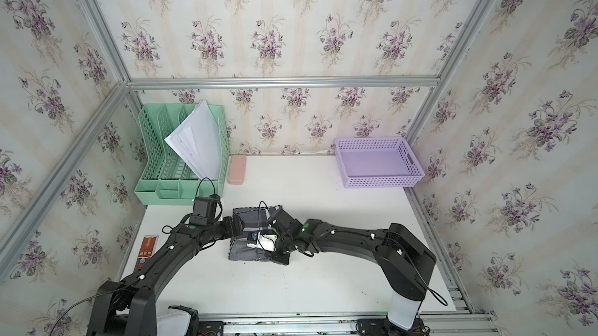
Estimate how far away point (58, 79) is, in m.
0.673
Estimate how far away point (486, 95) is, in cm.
80.2
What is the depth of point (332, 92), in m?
1.040
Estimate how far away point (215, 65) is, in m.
0.942
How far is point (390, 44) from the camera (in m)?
0.897
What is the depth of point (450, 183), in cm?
96.4
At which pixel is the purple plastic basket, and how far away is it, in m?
(386, 161), 1.198 m
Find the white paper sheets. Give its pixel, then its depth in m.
(197, 139), 0.966 m
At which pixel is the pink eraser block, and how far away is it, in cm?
(237, 168), 119.1 cm
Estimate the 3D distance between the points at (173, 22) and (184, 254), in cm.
75.0
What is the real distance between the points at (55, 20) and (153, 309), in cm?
77.0
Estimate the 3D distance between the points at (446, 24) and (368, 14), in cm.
26.9
